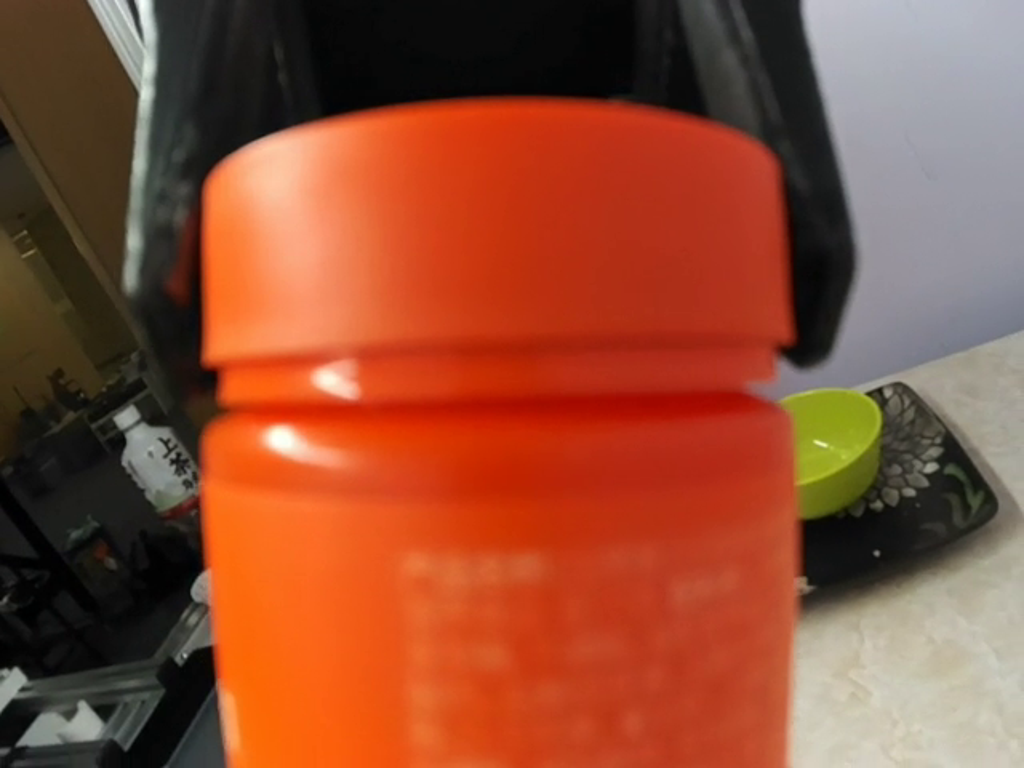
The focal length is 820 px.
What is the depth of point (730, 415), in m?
0.062
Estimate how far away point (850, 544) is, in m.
0.499
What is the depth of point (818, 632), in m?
0.462
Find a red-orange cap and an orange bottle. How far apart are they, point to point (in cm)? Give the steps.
Red-orange cap: pixel (477, 223), depth ≈ 5.4 cm
Orange bottle: pixel (500, 504), depth ≈ 5.3 cm
Offset in the image plane ≈ 1.9 cm
Depth offset = 5.4 − 5.3 = 0.1 cm
Total distance = √(offset in the image plane² + depth offset²) = √(1.9² + 0.1²) = 1.9 cm
